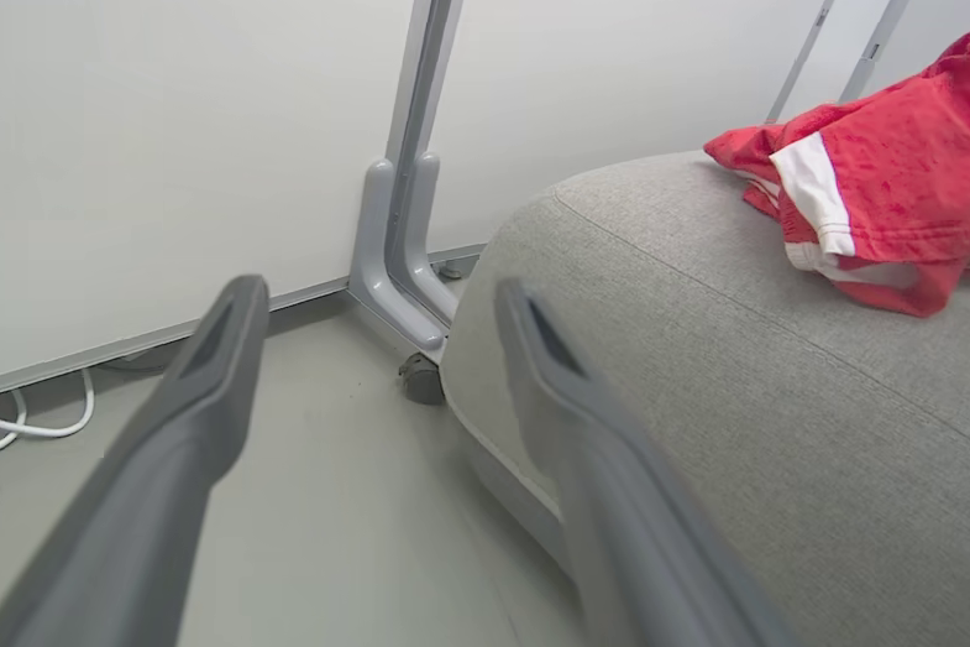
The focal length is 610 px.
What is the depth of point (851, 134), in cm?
35.0
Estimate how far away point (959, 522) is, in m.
0.28
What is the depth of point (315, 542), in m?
0.56
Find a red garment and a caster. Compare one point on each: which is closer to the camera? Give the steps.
Red garment: pixel (908, 178), depth ≈ 33.4 cm
Caster: pixel (419, 370), depth ≈ 72.4 cm
Compare the depths: 33.4 < 72.4
Closer: red garment
